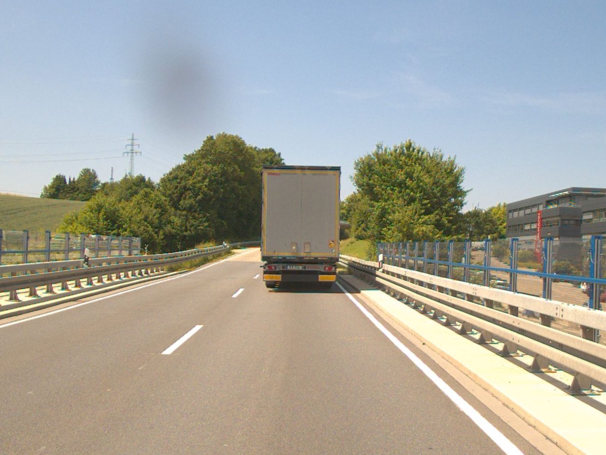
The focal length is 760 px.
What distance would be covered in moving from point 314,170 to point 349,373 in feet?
51.2

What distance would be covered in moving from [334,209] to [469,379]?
1567 centimetres

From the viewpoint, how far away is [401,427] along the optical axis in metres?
6.40

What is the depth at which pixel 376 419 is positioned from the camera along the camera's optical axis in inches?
263

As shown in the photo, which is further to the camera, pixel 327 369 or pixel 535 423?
pixel 327 369

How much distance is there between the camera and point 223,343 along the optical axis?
11904 mm

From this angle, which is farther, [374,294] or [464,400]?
[374,294]

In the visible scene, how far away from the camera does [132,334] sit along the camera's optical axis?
42.6ft

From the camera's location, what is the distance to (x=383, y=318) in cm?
1626

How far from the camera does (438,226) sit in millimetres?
54619

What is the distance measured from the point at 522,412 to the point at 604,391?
1082mm

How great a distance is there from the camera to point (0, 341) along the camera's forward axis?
11.7 meters

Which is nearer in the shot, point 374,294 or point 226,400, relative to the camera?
point 226,400

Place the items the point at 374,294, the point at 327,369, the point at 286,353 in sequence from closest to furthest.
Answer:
the point at 327,369 → the point at 286,353 → the point at 374,294

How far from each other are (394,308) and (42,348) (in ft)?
28.9

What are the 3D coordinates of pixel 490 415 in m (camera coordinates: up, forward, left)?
(-1.61, 6.82, -1.69)

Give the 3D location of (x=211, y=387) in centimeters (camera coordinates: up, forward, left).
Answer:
(-164, 819, 98)

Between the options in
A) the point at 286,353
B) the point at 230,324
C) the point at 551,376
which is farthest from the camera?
the point at 230,324

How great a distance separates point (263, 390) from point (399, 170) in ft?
163

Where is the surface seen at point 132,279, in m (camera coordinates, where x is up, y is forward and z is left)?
(-1.90, 29.53, 6.57)

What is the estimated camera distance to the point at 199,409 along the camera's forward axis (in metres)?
7.03

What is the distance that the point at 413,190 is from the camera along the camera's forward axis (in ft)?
179

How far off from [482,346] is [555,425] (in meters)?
4.71
